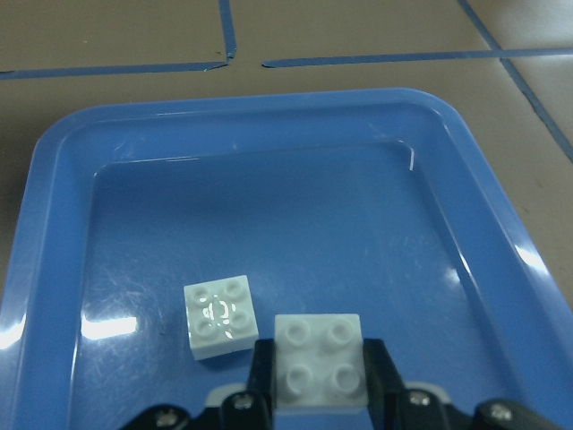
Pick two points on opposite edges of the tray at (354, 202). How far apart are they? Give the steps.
Actual size ≈ 26.6 cm
Endpoints: (11, 259), (539, 257)
Size in pixels = √((539 - 11)² + (259 - 257)²) = 528 px
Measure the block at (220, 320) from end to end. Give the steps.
Actual size ≈ 3.5 cm
Endpoints: (213, 281), (226, 353)
Size in pixels = √((226 - 213)² + (353 - 281)²) = 73 px
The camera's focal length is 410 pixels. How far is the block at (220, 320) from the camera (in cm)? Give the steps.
Depth = focal length · actual size / size in pixels = 410 · 3.5 / 73 = 19.7 cm
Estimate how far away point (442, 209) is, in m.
0.27
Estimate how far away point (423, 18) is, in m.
0.40
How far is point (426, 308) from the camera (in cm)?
22.9
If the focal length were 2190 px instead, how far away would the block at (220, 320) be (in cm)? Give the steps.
Depth = focal length · actual size / size in pixels = 2190 · 3.5 / 73 = 105.0 cm
